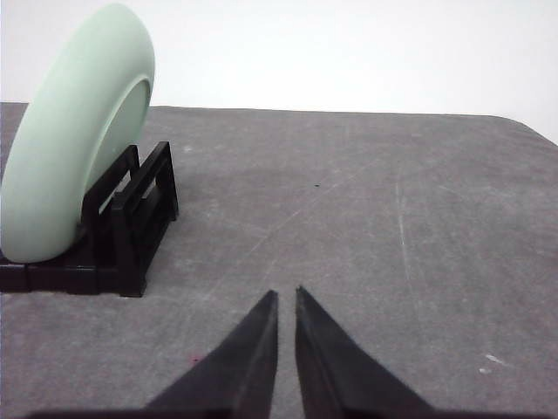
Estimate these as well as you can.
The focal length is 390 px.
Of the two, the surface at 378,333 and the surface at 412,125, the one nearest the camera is the surface at 378,333.
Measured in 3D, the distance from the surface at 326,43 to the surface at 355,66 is 0.063 m.
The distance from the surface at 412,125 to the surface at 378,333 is 0.465 m.
